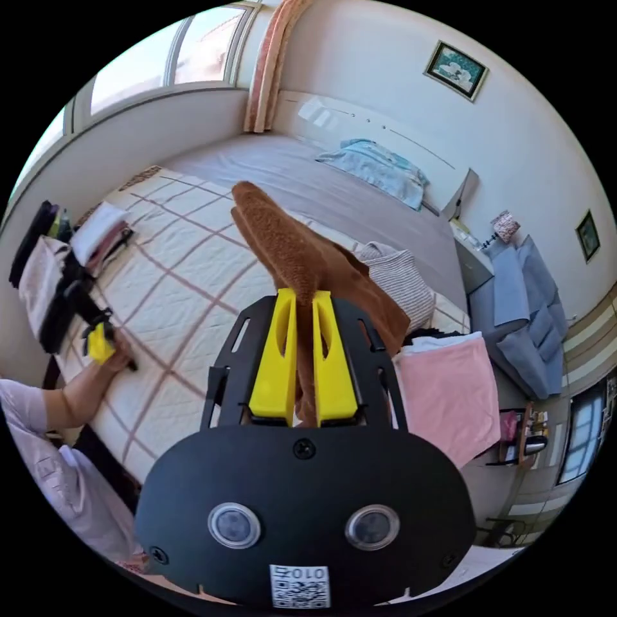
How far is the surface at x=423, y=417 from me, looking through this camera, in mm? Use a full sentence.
From the viewpoint of this photo, the surface at x=423, y=417 is 278 millimetres away.
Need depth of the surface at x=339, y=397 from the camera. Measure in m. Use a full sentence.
The surface at x=339, y=397 appears at a camera distance of 0.065 metres.
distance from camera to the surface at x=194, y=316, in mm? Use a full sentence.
The surface at x=194, y=316 is at a depth of 354 millimetres.
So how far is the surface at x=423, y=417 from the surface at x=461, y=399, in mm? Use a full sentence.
The distance separating the surface at x=423, y=417 and the surface at x=461, y=399 is roughly 89 millimetres.
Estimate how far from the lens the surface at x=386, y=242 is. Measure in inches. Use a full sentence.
The surface at x=386, y=242 has a depth from the camera of 26.7 inches.
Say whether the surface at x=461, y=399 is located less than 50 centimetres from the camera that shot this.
Yes.
